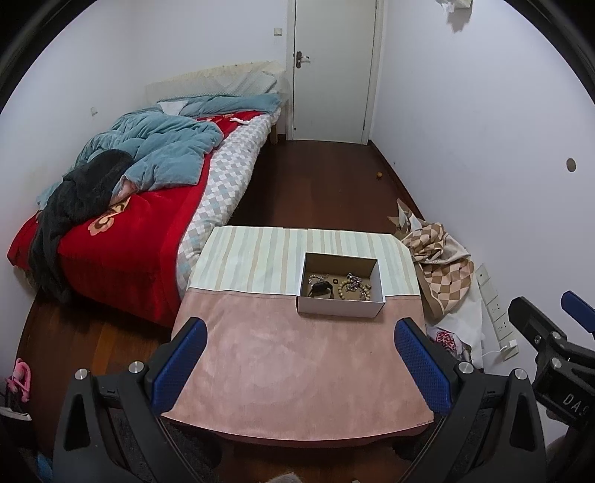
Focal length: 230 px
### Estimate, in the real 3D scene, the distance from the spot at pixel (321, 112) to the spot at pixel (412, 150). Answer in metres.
About 1.19 meters

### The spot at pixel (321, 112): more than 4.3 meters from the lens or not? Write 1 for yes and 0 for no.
0

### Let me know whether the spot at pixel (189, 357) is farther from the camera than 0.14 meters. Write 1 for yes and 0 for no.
0

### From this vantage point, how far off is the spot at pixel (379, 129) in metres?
About 2.00 meters

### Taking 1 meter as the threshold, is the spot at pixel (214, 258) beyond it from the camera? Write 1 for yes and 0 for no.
0

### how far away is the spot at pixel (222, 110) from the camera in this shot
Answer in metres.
About 1.58 meters

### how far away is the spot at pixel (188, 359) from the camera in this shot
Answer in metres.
About 0.09 meters

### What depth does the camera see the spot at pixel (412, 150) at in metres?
About 1.41 meters

